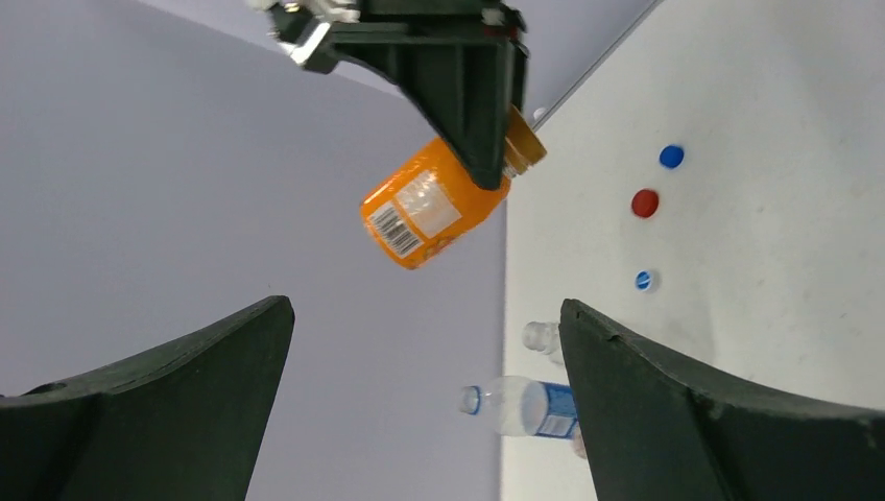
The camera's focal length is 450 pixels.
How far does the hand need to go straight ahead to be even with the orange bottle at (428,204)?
The gripper's remaining advance to be level with the orange bottle at (428,204) is 0.113 m.
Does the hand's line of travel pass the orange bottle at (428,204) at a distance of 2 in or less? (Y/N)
N
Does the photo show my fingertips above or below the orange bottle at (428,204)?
The fingertips appear below the orange bottle at (428,204) in the photo.
